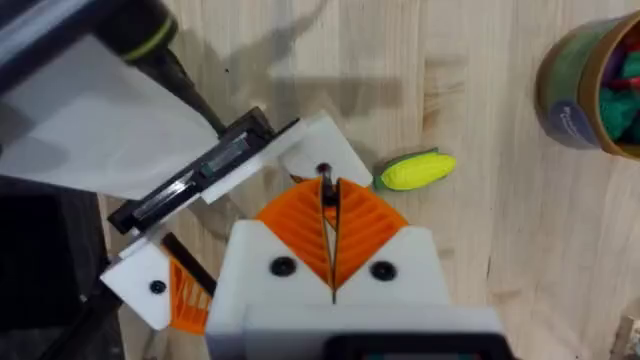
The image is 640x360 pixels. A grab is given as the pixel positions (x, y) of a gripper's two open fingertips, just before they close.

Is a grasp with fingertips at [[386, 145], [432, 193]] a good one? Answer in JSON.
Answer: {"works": true}

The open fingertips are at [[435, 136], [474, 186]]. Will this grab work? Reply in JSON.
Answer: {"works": false, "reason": "slips"}

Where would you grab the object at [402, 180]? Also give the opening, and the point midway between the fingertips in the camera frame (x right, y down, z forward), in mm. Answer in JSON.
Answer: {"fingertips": [[406, 145], [415, 191]], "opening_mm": 55, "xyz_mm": [97, -6, 411]}

